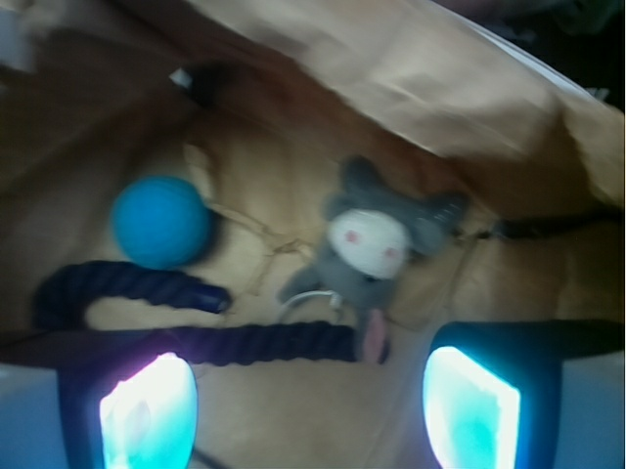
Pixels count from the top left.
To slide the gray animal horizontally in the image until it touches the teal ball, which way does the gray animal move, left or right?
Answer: left
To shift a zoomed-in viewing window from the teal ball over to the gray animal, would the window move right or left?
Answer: right
